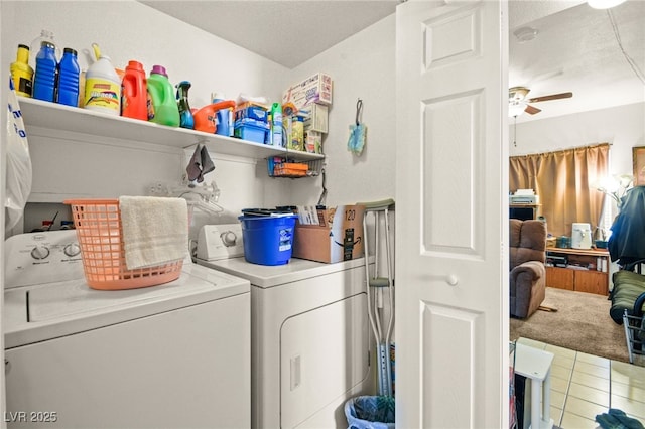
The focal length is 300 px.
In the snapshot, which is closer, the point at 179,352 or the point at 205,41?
the point at 179,352

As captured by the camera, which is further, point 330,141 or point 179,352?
point 330,141

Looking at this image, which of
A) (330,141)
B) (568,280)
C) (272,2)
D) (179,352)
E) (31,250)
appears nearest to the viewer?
(179,352)

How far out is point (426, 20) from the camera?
137 cm

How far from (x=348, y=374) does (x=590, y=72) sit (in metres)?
3.93

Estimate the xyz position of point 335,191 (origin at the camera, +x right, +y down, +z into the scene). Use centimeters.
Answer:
(9, -16, 215)

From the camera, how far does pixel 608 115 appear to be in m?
4.55

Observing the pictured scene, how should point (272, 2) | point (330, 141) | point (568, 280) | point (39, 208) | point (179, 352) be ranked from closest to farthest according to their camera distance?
point (179, 352) < point (39, 208) < point (272, 2) < point (330, 141) < point (568, 280)

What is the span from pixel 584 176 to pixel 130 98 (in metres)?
6.13

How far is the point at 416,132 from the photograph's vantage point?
4.59 ft

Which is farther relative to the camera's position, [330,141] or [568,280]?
[568,280]

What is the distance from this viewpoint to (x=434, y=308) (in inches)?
53.6

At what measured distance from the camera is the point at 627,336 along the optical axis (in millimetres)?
2732

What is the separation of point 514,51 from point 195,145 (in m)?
2.88

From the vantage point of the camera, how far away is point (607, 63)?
2.99 m

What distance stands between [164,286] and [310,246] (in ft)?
2.67

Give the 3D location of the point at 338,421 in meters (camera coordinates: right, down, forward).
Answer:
(0.08, 1.10, 1.60)

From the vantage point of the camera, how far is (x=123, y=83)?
144cm

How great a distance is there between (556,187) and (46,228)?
21.2 feet

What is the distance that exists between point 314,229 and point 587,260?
17.3ft

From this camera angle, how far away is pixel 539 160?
5.27 m

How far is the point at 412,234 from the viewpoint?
1419mm

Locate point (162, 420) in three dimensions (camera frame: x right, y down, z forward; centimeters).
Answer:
(-52, 67, 98)
